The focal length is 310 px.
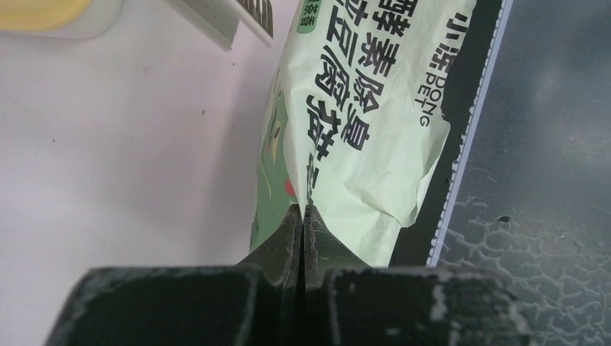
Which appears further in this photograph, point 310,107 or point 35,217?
point 35,217

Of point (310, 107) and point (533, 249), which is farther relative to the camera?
point (533, 249)

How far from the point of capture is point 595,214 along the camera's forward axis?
33.3 centimetres

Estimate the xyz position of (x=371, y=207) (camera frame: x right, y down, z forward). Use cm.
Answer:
(3.8, 1.9, 18.1)

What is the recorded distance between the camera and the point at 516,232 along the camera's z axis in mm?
338

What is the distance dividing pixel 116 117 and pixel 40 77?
11.1cm

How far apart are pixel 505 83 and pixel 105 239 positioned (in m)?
0.502

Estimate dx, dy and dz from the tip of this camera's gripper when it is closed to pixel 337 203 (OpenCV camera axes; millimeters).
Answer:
(18, -2, 23)

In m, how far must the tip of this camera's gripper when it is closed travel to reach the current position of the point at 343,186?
0.037

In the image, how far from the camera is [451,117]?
34.5 cm

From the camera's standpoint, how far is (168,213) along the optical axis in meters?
0.370

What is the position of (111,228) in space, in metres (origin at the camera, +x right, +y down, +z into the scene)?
(-0.238, 0.065, 0.374)

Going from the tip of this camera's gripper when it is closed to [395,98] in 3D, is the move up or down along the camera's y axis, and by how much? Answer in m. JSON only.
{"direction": "up", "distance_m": 0.066}

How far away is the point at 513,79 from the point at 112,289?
0.414 m

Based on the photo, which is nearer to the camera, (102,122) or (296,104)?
(296,104)

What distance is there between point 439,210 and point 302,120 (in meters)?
0.256

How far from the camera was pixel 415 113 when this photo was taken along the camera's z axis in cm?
19.7

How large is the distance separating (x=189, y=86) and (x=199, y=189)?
12.3 cm

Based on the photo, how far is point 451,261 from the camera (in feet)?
1.125

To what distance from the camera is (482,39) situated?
34.3cm

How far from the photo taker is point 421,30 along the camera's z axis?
0.195 m

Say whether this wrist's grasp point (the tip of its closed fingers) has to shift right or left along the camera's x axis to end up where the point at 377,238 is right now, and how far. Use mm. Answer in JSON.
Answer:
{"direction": "right", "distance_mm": 41}

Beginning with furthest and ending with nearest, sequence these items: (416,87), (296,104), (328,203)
(416,87)
(328,203)
(296,104)

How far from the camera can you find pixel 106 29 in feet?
1.233

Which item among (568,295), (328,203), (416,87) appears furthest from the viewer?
(568,295)

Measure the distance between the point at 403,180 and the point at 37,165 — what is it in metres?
0.438

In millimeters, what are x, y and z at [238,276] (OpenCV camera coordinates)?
(-7, 11, 34)
